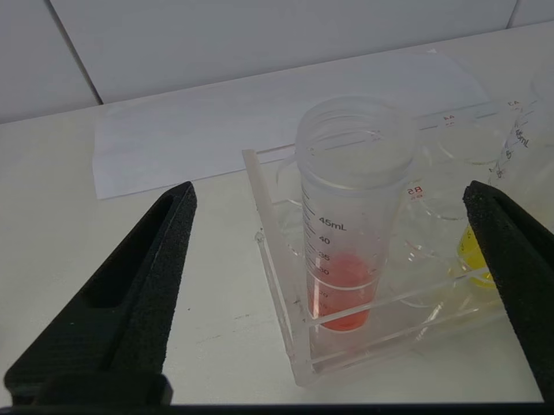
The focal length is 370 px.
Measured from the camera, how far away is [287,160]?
26.2 centimetres

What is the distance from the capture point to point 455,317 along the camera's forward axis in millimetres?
184

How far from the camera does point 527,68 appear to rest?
0.31 metres

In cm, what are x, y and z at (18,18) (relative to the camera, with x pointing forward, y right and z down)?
(26.7, -17.8, -13.1)

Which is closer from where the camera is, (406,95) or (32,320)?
(32,320)

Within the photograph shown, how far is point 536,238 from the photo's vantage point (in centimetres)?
8.8

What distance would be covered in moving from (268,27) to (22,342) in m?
0.28

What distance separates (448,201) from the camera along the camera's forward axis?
8.97 inches

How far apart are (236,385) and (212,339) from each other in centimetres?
2.6

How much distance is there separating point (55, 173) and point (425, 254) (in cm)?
25.6

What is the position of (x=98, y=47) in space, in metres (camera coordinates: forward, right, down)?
(0.294, -0.136, -0.123)

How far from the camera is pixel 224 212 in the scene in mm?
239

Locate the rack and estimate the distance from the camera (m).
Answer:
(283, 276), 0.195 m

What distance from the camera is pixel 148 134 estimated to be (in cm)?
28.4

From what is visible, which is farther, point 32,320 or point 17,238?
point 17,238

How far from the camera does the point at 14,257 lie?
232 millimetres

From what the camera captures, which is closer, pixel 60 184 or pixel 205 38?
pixel 60 184

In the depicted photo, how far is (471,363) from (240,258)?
0.429ft

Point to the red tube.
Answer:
(350, 219)
